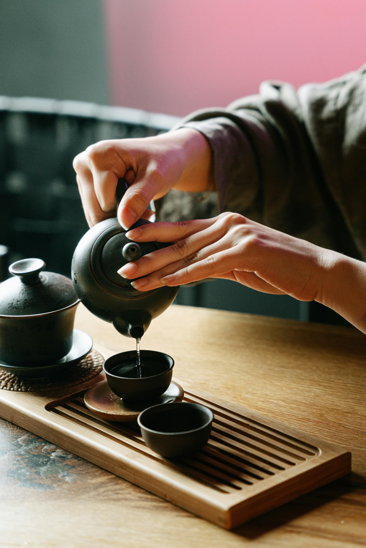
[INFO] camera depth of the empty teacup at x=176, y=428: 0.65 meters
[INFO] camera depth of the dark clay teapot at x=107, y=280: 0.68 meters
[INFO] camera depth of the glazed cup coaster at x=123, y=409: 0.69 meters
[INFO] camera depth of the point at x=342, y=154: 1.03 meters
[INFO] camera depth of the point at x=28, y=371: 0.76 meters
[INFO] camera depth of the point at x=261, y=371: 0.81 meters
